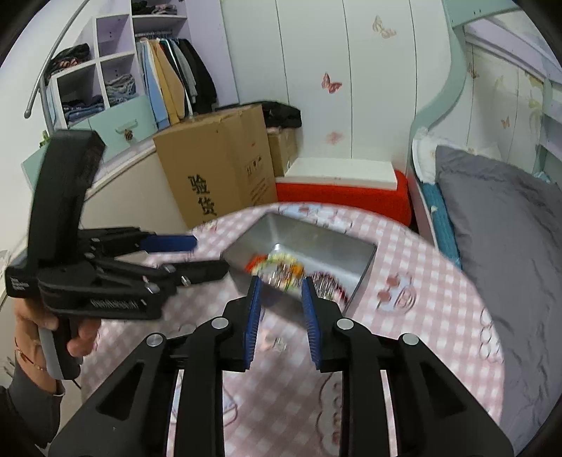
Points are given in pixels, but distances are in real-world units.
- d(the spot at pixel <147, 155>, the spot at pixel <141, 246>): 923 mm.
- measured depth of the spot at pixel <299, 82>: 1098 mm.
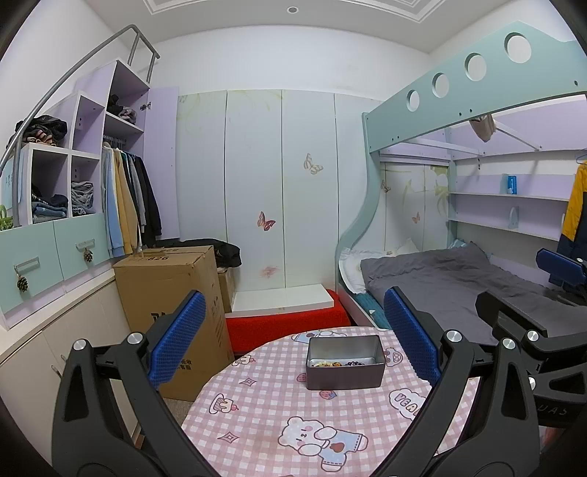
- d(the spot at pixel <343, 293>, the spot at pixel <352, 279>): 142 mm.
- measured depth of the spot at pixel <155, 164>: 1289 mm.
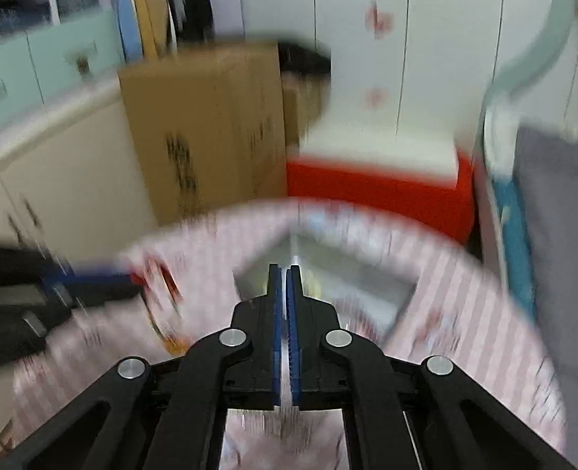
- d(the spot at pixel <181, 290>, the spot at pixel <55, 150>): 748 mm.
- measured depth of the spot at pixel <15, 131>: 676 mm.
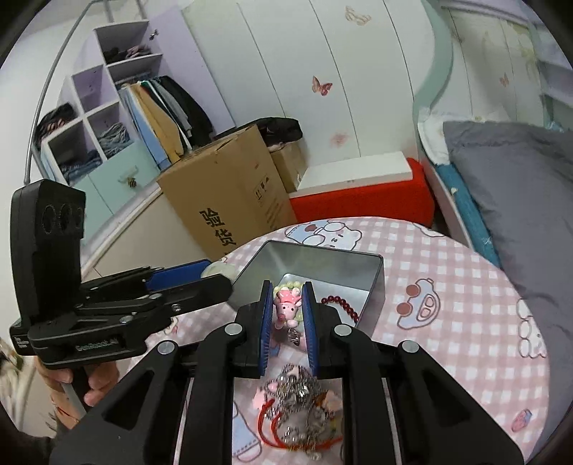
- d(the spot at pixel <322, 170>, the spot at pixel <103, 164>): 1221 mm.
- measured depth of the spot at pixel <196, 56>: 990 mm.
